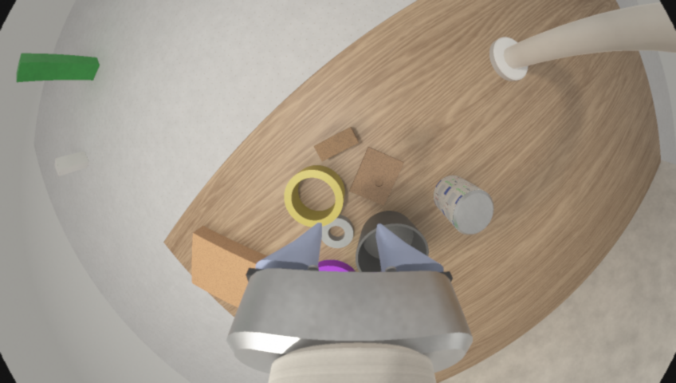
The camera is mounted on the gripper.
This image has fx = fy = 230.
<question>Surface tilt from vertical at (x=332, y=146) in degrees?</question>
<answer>90 deg.</answer>
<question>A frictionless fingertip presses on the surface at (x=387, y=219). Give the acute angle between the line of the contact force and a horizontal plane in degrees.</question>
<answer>6 deg.</answer>
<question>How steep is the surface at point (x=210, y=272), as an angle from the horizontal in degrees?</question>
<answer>0 deg.</answer>
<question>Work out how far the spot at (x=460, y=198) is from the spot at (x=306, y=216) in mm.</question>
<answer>258 mm.</answer>
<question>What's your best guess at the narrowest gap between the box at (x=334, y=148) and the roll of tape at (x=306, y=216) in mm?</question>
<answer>16 mm.</answer>
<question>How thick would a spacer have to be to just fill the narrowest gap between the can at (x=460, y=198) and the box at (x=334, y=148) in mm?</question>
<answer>166 mm.</answer>
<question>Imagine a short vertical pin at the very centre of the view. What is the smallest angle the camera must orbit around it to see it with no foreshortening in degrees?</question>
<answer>73 deg.</answer>
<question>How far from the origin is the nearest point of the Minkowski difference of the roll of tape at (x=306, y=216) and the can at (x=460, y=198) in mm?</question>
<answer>168 mm.</answer>
